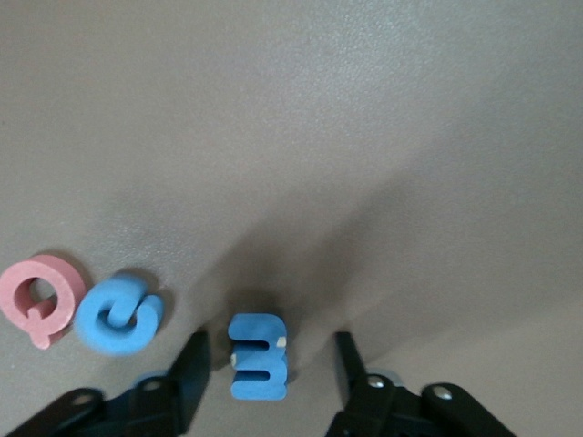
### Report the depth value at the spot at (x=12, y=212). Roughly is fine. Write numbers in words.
Fourteen centimetres

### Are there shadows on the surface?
Yes, there are shadows on the surface.

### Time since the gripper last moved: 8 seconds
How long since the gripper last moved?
8 seconds

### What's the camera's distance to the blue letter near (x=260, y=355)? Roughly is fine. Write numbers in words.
Fifteen centimetres

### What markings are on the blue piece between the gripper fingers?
small pale spots

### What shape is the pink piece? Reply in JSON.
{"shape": "letter Q"}

